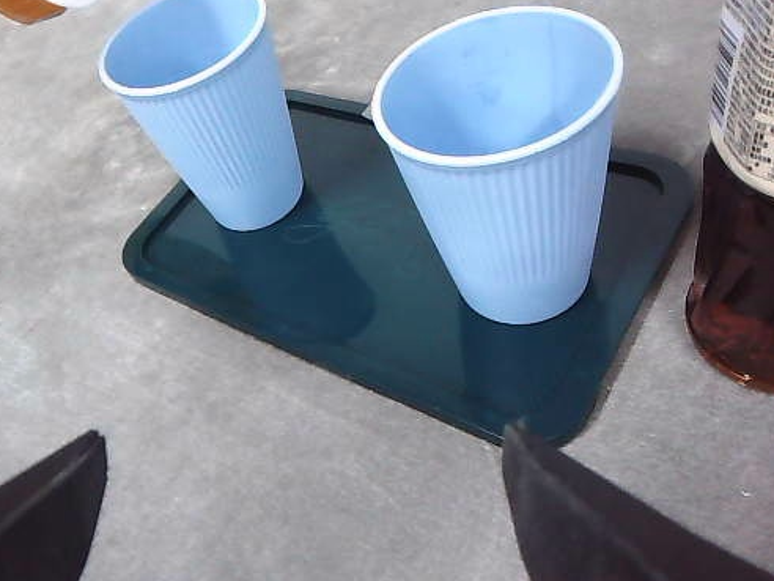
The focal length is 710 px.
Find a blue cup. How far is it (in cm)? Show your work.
Position in the image: (496, 109)
Edge pixels: (464, 297), (509, 8)
Size in the image = sqrt((509 - 464)^2 + (297 - 8)^2) = 292 px
Physical size ≈ 11.5 cm
Distance = focal length * physical size / size in the image = 710 * 11.5 / 292 = 28.0 cm
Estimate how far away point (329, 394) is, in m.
0.32
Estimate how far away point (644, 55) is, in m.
0.38
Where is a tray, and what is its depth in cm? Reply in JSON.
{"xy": [345, 284], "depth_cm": 34.8}
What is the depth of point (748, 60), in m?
0.18
